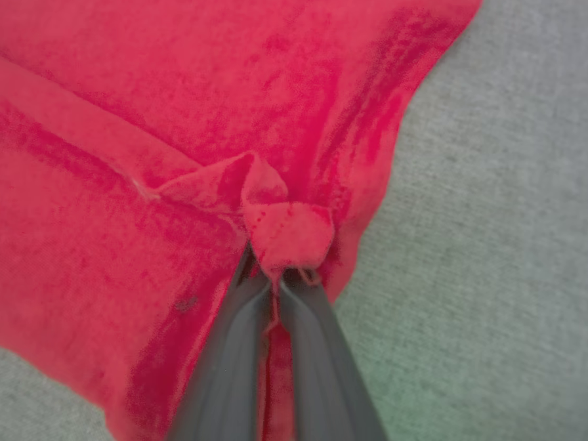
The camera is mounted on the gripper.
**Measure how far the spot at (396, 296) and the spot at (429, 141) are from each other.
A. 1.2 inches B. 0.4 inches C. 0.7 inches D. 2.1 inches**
D

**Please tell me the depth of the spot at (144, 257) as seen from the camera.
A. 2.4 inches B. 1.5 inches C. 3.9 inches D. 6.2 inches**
C

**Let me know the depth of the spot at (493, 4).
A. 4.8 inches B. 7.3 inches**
A

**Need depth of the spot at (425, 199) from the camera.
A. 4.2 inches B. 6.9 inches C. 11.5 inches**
A

